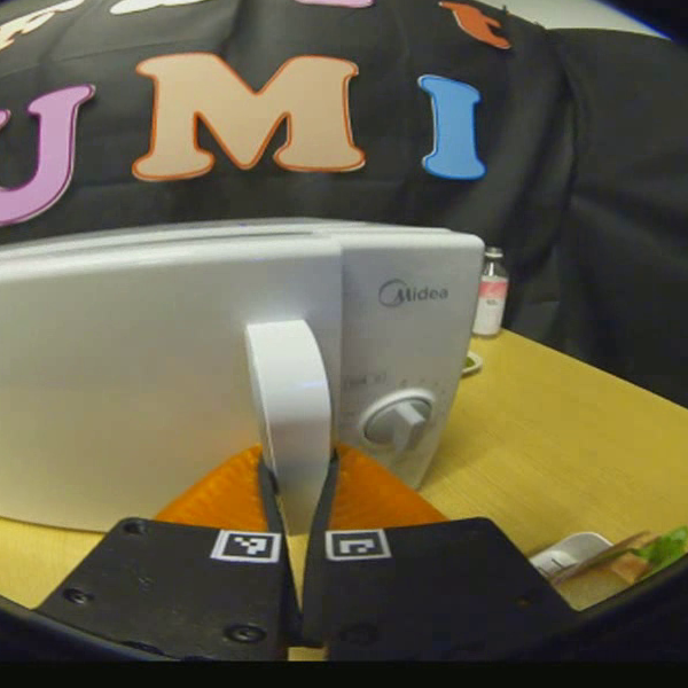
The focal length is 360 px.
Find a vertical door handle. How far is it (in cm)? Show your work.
Position in the image: (289, 403)
Opposite edges: (261, 429), (331, 418)
Span in pixels = √((331 - 261)² + (429 - 418)²) = 71 px
Physical span ≈ 2.2 cm
Depth = focal length × physical span / span in pixels = 360 × 2.2 / 71 = 11.2 cm
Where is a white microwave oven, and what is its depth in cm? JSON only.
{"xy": [86, 380], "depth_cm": 12.0}
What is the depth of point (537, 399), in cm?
35.7
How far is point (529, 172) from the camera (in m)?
0.53
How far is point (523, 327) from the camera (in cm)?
71.2
